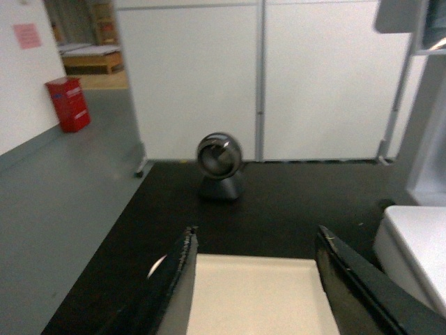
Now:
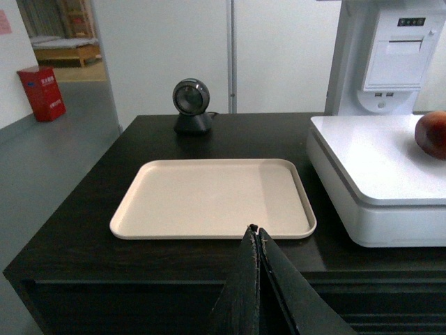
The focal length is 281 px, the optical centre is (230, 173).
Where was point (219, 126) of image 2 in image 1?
[253, 187]
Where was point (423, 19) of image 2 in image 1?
out of view
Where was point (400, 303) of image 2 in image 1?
out of view
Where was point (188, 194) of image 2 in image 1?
[214, 323]
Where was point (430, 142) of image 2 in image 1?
out of view
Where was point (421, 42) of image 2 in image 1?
out of view
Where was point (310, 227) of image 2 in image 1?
out of view
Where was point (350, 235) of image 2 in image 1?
out of view
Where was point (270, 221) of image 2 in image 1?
out of view
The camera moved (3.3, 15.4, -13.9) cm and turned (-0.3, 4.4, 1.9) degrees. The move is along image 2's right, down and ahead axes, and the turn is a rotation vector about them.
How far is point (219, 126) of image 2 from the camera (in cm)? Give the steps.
In image 1: (253, 187)
Lens distortion: small
Corrected for the turn = (253, 187) rotated by (0.3, -4.4, -1.9) degrees = (232, 185)
Shift in y = 185 - 126 = 59 px
Pixels from centre = 185 - 173 = 12 px
Depth = (focal length · move down - pixels from centre · move ahead) / shift = (281 · 15.4 - 12 · (-13.9)) / 59 = (4327.4 - (-166.8)) / 59 = 4494.2 / 59 = 76.2 cm
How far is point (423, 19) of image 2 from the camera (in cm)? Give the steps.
In image 1: out of view, so can't triangulate
Depth by eye ≈ 51.3 cm
